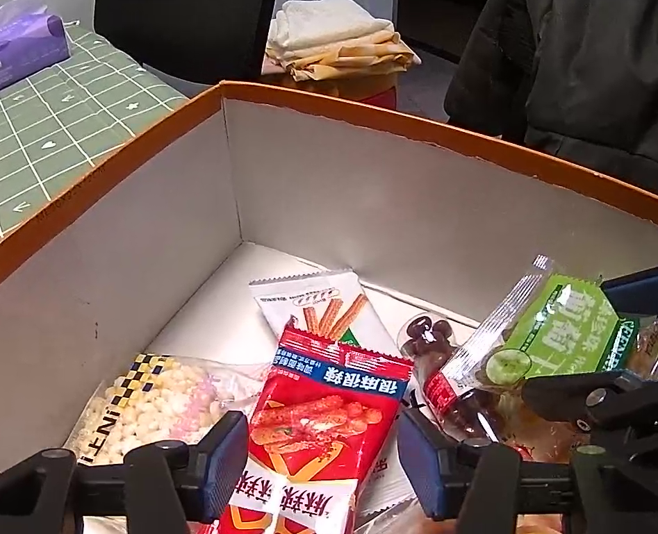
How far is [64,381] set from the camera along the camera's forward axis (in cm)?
21.5

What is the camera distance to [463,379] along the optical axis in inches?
7.49

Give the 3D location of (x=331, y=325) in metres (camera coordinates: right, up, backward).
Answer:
(0.001, -0.030, -0.264)

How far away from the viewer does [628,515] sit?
0.061m

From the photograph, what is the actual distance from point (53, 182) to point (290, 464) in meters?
0.340

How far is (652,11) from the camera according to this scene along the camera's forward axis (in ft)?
1.491

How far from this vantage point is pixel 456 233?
25.1cm

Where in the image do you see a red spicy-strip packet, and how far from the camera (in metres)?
[320, 426], 0.207 metres

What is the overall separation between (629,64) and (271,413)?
50.6cm

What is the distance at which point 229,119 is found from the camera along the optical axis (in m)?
0.270

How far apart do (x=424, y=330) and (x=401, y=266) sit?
0.048 m

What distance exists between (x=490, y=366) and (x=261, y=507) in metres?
0.102

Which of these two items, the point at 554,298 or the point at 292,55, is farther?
the point at 292,55

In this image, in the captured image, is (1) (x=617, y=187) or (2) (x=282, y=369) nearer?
(1) (x=617, y=187)

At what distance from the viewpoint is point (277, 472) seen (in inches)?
7.61

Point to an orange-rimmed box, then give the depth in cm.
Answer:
[77, 280], 20.9 cm

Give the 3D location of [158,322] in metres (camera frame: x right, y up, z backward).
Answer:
(-0.093, -0.030, -0.274)

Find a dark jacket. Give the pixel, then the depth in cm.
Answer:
(654, 64), 44.7 cm

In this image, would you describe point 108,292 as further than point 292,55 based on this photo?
No

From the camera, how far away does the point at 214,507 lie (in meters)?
0.101
